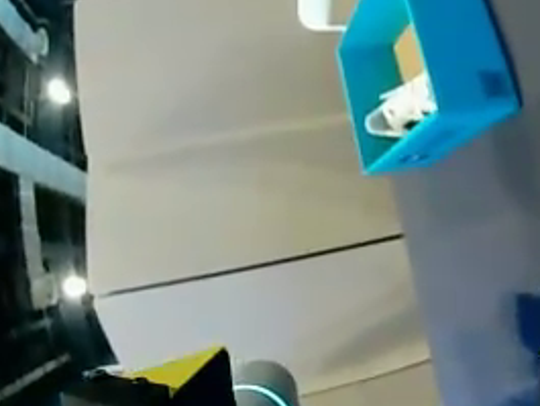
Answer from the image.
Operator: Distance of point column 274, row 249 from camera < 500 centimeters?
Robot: Yes.
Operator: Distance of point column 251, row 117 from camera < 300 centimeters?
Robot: Yes.
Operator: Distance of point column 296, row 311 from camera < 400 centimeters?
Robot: Yes.
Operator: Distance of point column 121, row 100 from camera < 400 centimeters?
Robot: Yes.
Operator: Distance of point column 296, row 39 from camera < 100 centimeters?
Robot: No.
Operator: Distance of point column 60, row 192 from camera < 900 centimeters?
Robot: Yes.
